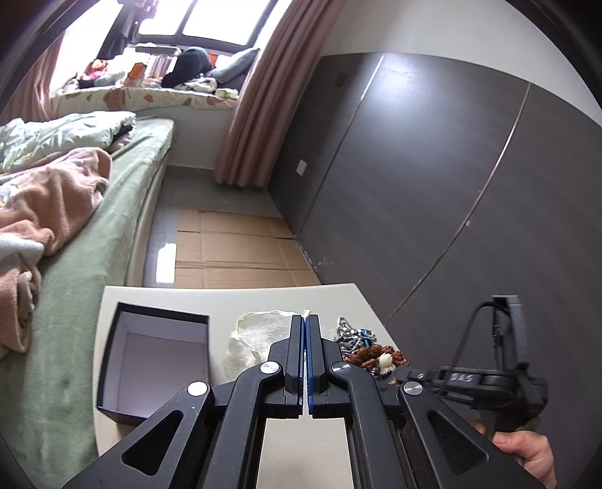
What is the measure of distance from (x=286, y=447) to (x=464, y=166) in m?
0.774

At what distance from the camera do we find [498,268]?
452mm

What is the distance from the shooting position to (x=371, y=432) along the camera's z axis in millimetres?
47

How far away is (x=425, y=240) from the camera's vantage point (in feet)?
2.174

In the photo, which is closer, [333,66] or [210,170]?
[333,66]

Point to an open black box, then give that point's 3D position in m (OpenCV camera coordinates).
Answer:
(151, 361), at (-0.167, 0.110, 0.197)

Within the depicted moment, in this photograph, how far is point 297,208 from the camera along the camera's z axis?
1.368 meters

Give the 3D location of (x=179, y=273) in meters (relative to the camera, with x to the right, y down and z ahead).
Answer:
(-0.507, 0.048, 0.855)

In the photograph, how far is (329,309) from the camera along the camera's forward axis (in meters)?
0.375

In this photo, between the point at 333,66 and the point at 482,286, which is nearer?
the point at 482,286

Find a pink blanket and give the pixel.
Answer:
(57, 211)

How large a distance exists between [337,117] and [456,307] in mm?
1057

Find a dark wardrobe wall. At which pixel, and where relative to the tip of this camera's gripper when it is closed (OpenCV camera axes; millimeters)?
[433,188], offset (418, -269, 503)

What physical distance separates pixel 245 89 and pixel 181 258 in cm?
106.9

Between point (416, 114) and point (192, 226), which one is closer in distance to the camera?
point (416, 114)

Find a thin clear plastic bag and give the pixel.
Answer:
[260, 335]

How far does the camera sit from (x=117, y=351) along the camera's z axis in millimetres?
165

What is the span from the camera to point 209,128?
1.308 m

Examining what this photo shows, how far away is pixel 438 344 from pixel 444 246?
0.299 metres

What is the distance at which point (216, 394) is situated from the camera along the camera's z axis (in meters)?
0.066

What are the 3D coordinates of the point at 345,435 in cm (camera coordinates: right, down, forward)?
(5.0, 20.5, 21.5)
